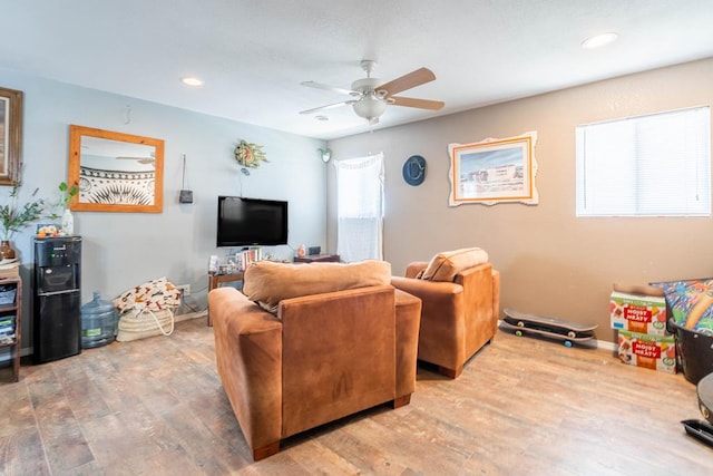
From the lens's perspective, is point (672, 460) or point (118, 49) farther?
point (118, 49)

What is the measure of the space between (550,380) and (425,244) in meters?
2.17

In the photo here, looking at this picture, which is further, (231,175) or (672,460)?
(231,175)

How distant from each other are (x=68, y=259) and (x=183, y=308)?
1357mm

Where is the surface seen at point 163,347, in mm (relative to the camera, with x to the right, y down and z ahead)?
(-1748, 988, 3150)

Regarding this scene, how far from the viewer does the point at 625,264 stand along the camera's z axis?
3.01 metres

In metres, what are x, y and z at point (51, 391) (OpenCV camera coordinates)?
(-2.03, 1.03, 2.32)

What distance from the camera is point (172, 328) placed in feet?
11.6

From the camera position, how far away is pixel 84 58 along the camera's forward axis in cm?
268

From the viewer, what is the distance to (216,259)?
3.92 metres

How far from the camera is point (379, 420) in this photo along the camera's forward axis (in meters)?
1.98

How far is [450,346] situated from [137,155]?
3.53m

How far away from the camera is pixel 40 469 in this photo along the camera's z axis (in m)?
1.59

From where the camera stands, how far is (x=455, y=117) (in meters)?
4.04

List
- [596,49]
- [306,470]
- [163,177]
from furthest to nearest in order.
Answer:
[163,177] > [596,49] > [306,470]

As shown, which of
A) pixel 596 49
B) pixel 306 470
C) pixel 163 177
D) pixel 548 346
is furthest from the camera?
pixel 163 177

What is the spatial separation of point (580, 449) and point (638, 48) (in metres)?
2.69

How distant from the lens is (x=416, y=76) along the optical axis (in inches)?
89.3

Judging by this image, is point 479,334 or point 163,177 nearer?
point 479,334

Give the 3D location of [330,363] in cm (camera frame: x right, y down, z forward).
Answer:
(-14, 66, 181)

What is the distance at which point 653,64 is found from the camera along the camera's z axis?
9.04ft

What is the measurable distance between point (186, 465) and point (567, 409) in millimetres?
2112

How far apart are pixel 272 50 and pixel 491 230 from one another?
2.75 metres
